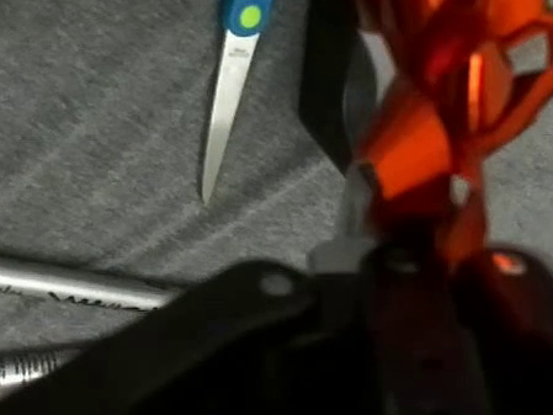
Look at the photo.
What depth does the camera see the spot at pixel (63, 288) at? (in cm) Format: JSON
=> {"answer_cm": 40.9}
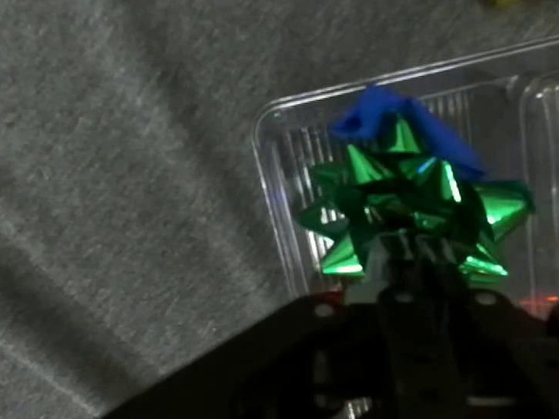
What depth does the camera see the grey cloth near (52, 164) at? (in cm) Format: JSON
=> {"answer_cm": 20.2}
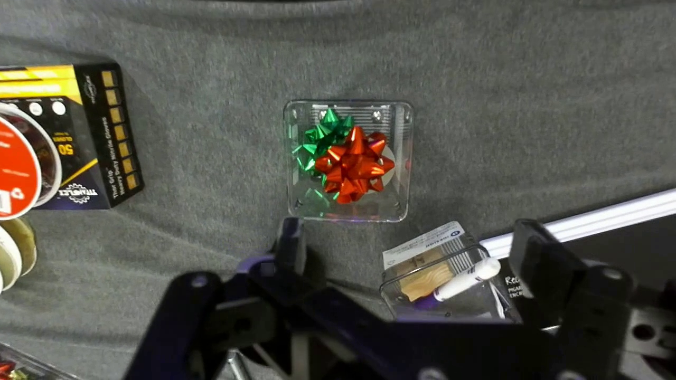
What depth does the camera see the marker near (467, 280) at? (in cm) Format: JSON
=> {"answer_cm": 34.6}
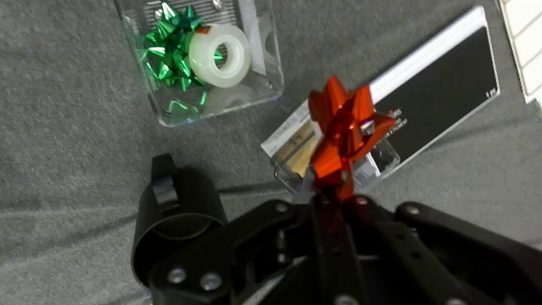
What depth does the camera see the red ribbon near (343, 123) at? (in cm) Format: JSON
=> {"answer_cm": 13.0}
